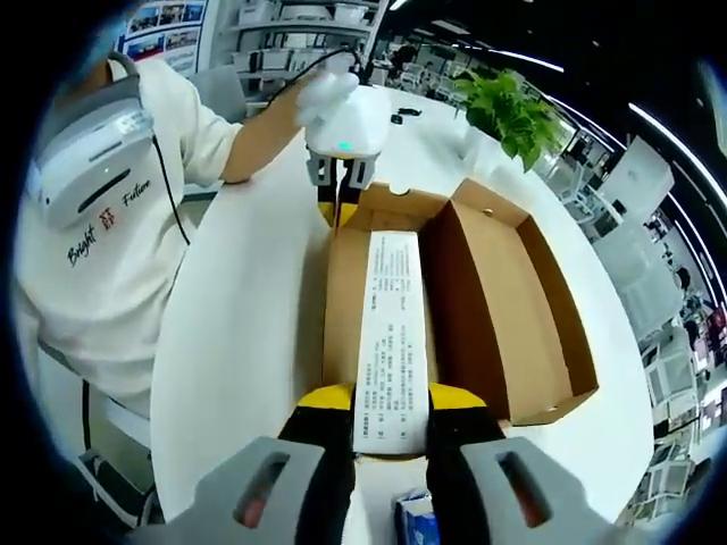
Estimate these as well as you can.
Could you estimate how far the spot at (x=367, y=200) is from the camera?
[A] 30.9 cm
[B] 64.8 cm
[A] 30.9 cm

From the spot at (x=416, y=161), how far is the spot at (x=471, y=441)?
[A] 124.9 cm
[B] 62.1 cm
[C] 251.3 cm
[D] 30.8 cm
[B] 62.1 cm

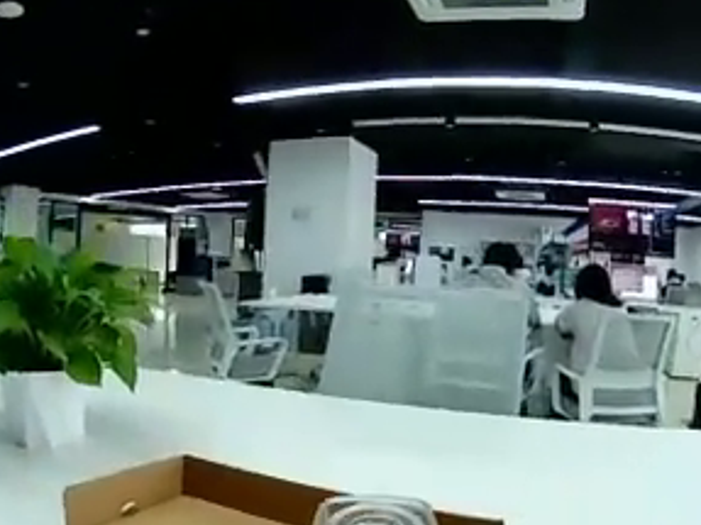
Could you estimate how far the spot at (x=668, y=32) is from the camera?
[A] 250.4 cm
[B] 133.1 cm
[A] 250.4 cm

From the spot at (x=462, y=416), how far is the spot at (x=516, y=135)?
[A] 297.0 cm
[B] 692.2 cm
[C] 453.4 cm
[C] 453.4 cm

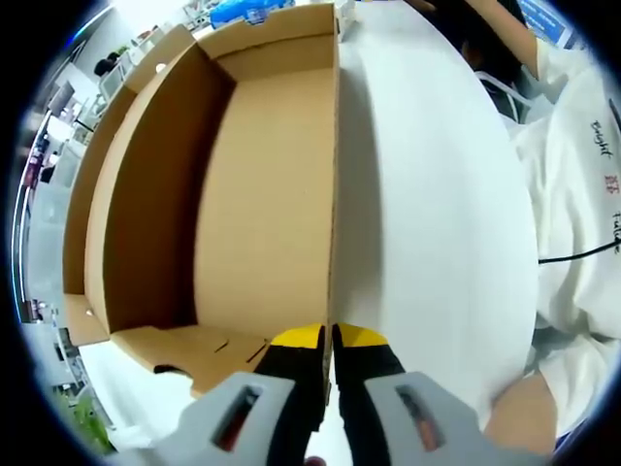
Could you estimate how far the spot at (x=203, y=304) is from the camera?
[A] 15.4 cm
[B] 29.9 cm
[A] 15.4 cm

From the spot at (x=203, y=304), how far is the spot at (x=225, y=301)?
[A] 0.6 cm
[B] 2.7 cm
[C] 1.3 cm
[B] 2.7 cm

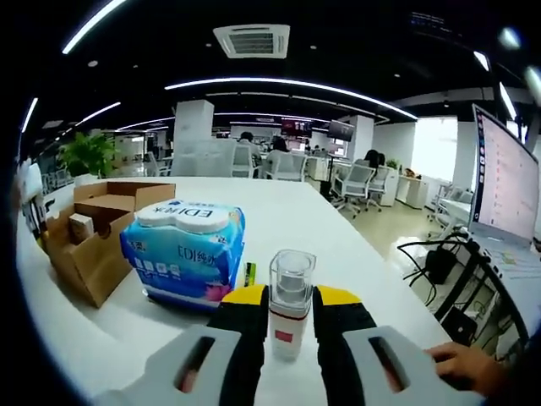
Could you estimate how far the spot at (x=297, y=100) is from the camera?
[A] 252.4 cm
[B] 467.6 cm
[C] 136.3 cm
[B] 467.6 cm

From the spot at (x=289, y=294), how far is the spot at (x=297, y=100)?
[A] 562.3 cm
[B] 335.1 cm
[A] 562.3 cm

